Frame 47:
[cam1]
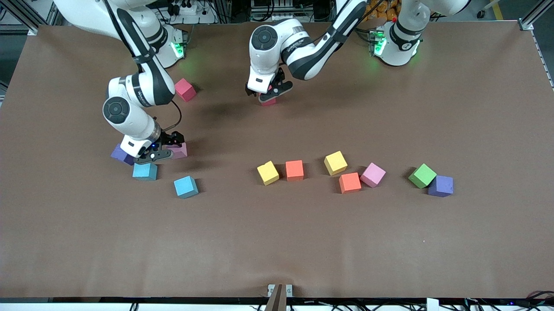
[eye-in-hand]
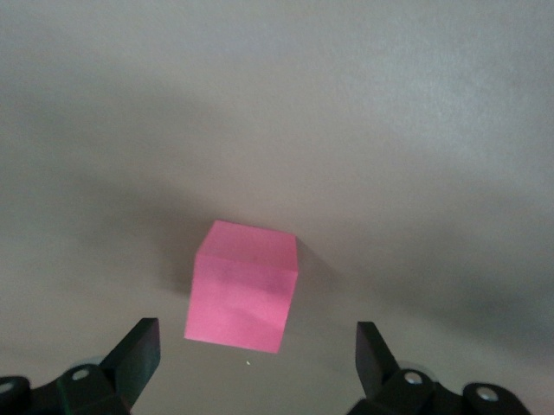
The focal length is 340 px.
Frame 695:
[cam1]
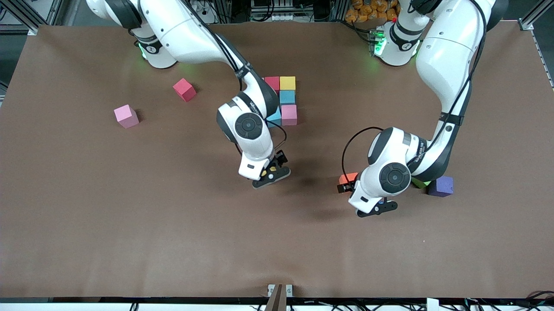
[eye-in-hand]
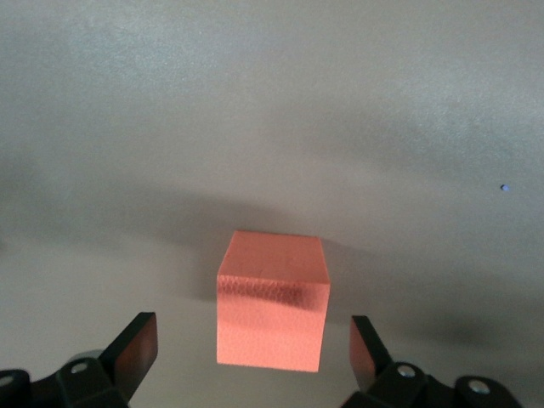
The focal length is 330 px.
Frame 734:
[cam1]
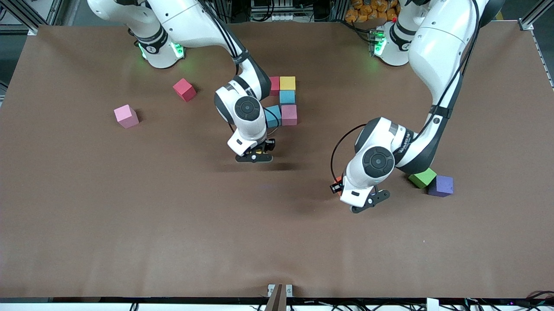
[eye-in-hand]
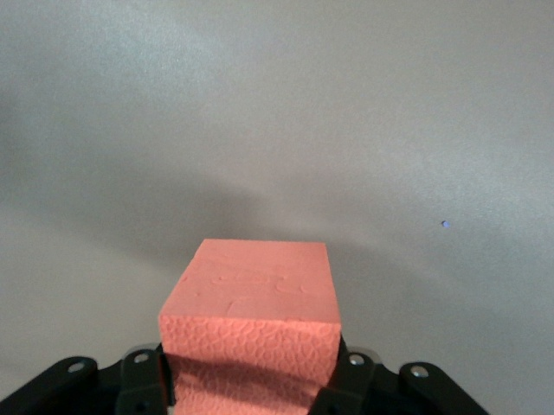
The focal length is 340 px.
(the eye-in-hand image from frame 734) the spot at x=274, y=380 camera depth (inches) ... 4
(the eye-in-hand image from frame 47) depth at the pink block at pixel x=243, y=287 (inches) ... 7
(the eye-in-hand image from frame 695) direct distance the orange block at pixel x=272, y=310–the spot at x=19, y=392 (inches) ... 4
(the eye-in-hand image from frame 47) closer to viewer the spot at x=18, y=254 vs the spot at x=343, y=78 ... spot at x=343, y=78
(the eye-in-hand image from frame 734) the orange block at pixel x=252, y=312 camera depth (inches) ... 4
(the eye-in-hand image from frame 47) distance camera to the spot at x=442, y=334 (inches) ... 11
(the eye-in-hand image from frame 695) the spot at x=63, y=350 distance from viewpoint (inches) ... 11
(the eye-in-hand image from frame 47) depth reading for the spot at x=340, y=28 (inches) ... 8
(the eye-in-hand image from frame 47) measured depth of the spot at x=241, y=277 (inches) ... 7
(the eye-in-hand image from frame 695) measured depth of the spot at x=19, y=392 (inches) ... 4
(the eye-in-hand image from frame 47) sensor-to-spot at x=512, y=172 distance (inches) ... 9
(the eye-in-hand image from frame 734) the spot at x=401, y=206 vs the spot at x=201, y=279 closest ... spot at x=201, y=279
